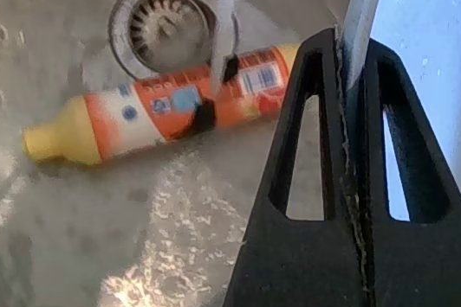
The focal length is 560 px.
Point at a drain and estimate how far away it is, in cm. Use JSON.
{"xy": [164, 18], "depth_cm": 52.1}
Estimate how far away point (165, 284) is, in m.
0.443
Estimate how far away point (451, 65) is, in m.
0.176
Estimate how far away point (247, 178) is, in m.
0.489
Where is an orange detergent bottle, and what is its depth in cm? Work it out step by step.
Position in the image: (113, 122)
Edges: (154, 78), (172, 141)
Span in pixels = √((172 - 154)² + (141 - 78)²) = 66 px
Physical span ≈ 5.3 cm
Distance from the camera = focal length × physical span / span in pixels = 560 × 5.3 / 66 = 45.0 cm
